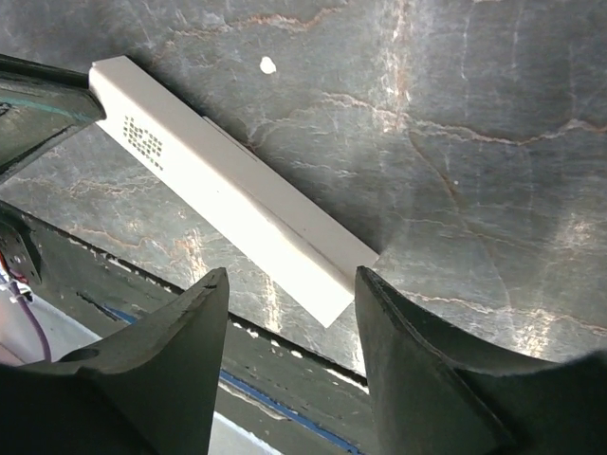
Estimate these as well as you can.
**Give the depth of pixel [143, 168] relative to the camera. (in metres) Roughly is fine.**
0.23

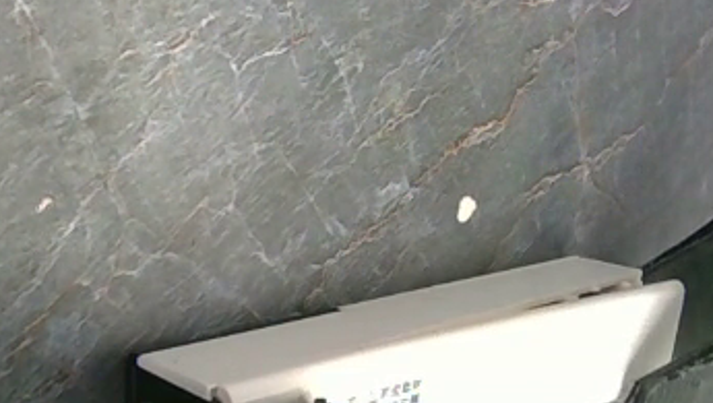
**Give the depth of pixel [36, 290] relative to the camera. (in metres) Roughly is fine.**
0.13

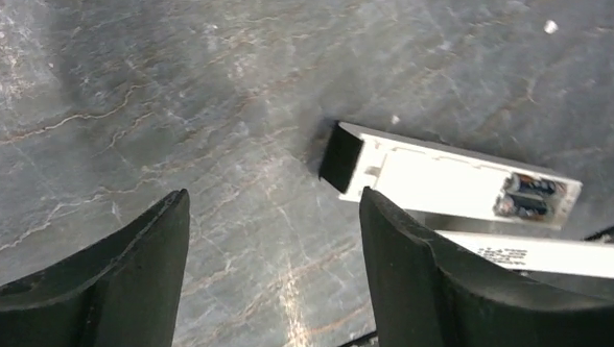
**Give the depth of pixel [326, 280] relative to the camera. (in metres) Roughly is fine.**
0.23

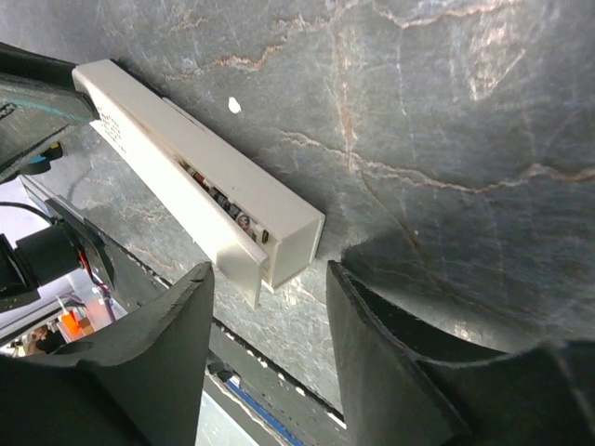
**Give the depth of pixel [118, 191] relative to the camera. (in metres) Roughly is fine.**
0.30

